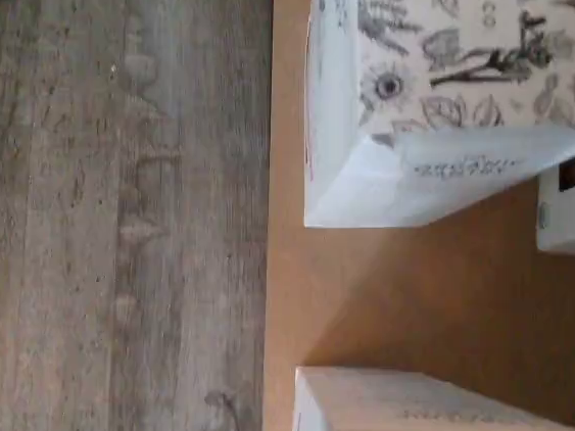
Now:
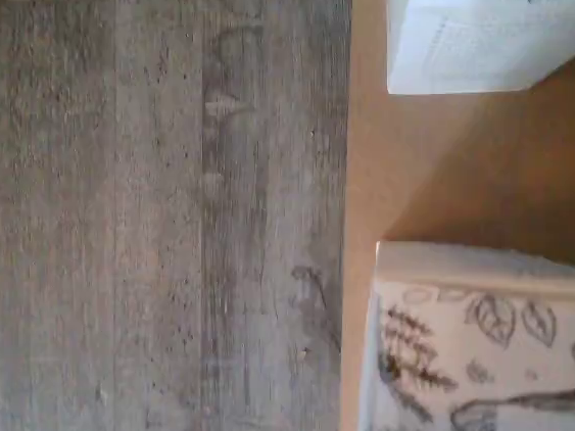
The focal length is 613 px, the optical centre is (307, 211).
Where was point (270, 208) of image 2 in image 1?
[184, 332]
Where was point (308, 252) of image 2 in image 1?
[222, 377]
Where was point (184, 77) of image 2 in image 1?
[99, 202]
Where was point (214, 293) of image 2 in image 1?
[123, 424]
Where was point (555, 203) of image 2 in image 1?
[454, 327]
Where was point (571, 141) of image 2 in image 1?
[464, 271]
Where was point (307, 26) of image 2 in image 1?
[224, 158]
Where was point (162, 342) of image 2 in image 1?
out of view
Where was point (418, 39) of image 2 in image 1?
[344, 194]
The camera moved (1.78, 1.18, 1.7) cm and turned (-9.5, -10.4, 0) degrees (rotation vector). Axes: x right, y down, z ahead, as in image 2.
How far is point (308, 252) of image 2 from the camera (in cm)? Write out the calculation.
In image 1: (222, 377)
Lens distortion: small
Corrected for the turn = (222, 377) rotated by (9.5, 10.4, 0) degrees = (335, 271)
Parallax in x = 335 - 308 = 27 px
Pixels from centre = 335 - 307 = 28 px
Depth = (focal length × move right - pixels from centre × move ahead) / parallax = (613 × 1.78 - 28 × 1.7) / 27 = (1091.14 - 47.6) / 27 = 1043.54 / 27 = 38.6 cm
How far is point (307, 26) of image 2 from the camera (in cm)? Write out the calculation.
In image 1: (224, 158)
Lens distortion: small
Corrected for the turn = (224, 158) rotated by (9.5, 10.4, 0) degrees = (335, 54)
Parallax in x = 335 - 307 = 28 px
Pixels from centre = 335 - 307 = 28 px
Depth = (focal length × move right - pixels from centre × move ahead) / parallax = (613 × 1.78 - 28 × 1.7) / 28 = (1091.14 - 47.6) / 28 = 1043.54 / 28 = 37.3 cm
